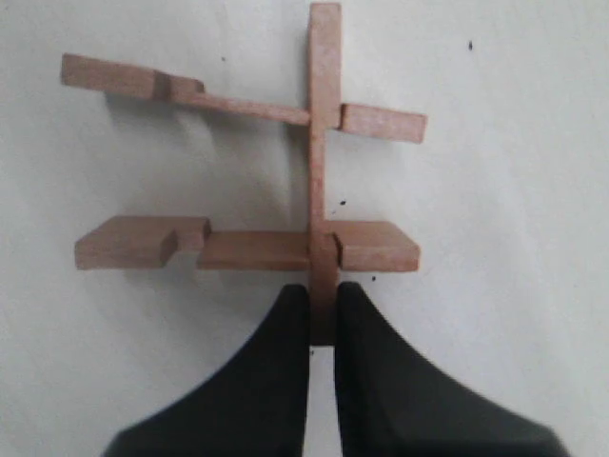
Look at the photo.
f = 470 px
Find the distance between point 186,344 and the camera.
Approximately 0.127 m.
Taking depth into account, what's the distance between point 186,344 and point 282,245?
Looks like 0.041 m.
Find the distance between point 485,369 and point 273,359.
It comes to 0.084 m.
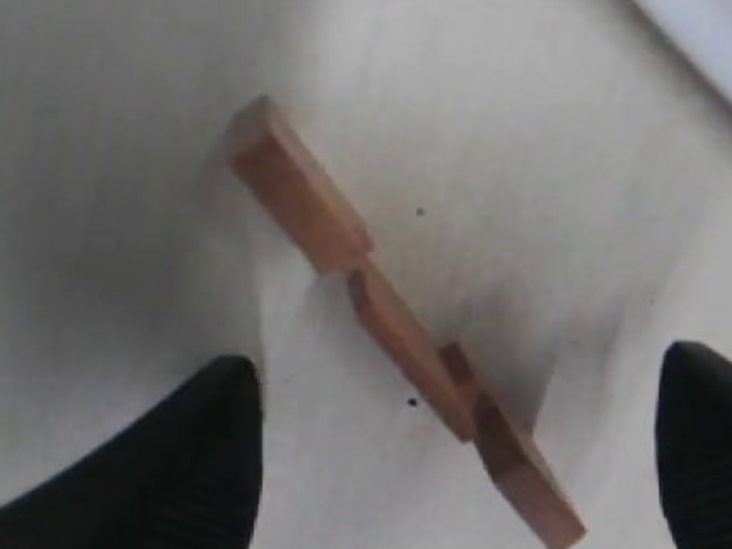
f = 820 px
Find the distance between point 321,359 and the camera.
Approximately 0.128 m.
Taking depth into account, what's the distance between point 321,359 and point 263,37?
Looks like 0.049 m.
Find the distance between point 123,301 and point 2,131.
It comes to 0.028 m.
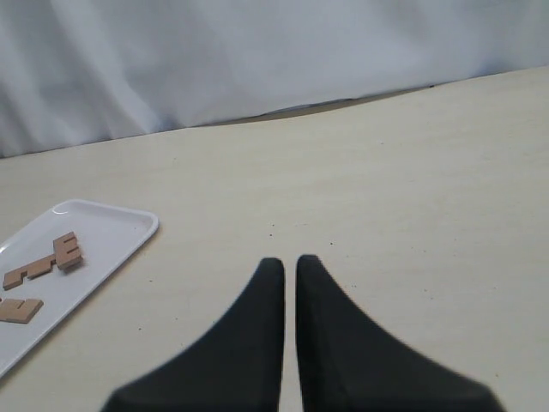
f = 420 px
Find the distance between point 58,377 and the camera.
Approximately 0.342 m.
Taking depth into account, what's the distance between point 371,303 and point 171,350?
Looks like 0.163 m.
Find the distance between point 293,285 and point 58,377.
It comes to 0.203 m.
